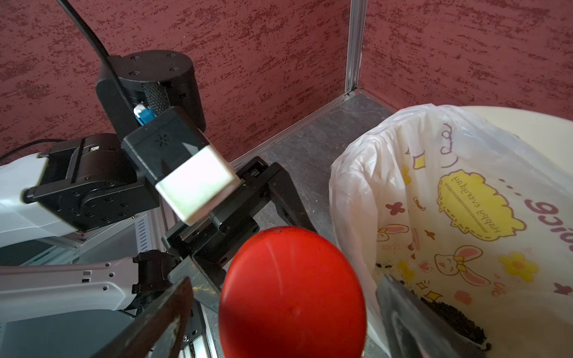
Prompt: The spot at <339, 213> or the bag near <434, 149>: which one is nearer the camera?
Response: spot at <339, 213>

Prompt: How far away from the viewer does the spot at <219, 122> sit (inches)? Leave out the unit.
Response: 23.5

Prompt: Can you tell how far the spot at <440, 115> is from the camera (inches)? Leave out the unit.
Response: 8.8

